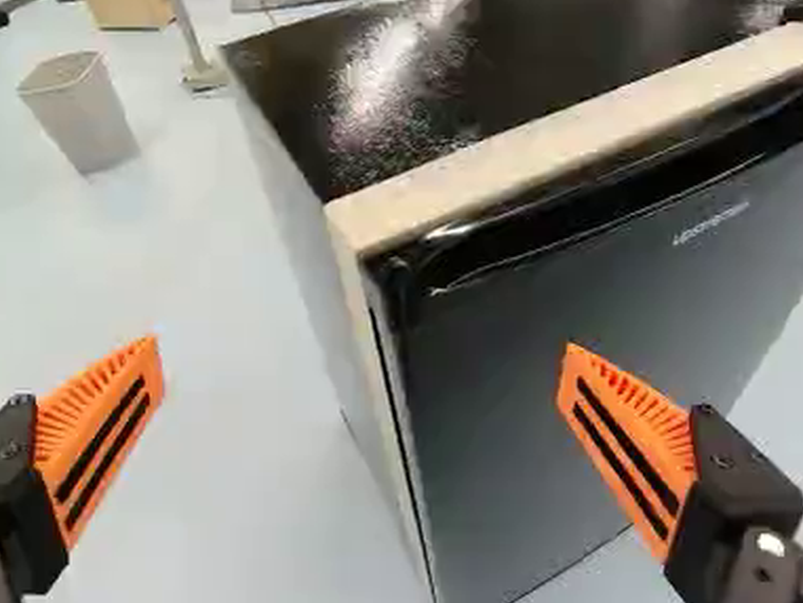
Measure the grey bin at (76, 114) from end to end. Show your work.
True span ≈ 43.4 cm
Endpoints: (54, 57), (97, 169)
Apparent span = sqrt((97 - 54)^2 + (169 - 57)^2) = 120 px
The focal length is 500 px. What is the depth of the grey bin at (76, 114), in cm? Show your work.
Depth = focal length * true span / apparent span = 500 * 43.4 / 120 = 180.8 cm
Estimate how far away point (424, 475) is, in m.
0.393
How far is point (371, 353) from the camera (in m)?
0.356
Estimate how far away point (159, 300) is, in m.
1.367
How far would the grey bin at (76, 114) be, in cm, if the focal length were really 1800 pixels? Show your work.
Depth = focal length * true span / apparent span = 1800 * 43.4 / 120 = 651.0 cm
